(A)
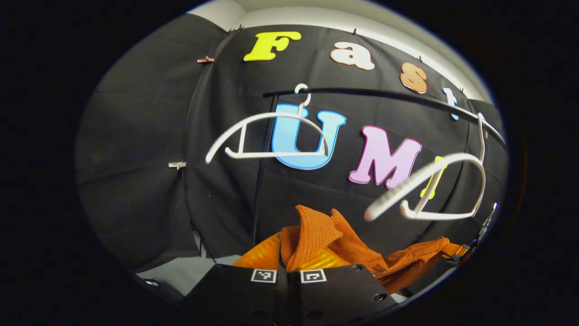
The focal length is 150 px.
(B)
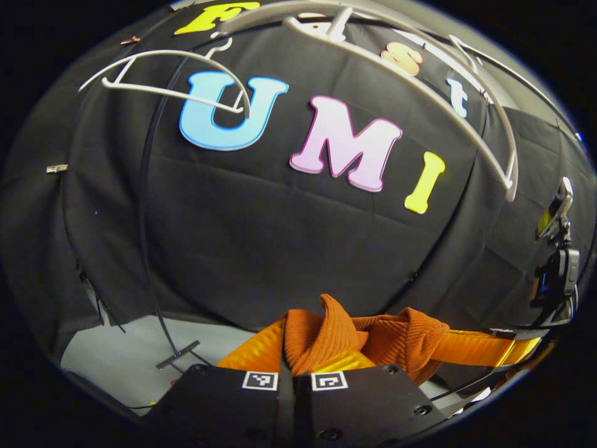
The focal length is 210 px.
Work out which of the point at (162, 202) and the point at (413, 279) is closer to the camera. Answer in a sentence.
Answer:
Of the two, the point at (162, 202) and the point at (413, 279), the one nearest the camera is the point at (162, 202).
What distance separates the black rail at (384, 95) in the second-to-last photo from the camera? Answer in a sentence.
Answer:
The distance from the camera to the black rail at (384, 95) in the second-to-last photo is 18.0 cm.
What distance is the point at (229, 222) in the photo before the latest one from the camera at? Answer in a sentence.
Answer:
The distance from the camera to the point at (229, 222) in the photo before the latest one comes out to 84.6 cm.
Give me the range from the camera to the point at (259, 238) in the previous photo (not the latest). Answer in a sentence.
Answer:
Measured from the camera, the point at (259, 238) in the previous photo (not the latest) is 80.4 cm away.
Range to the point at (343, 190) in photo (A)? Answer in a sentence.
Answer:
The point at (343, 190) in photo (A) lies at roughly 62.4 cm from the camera.
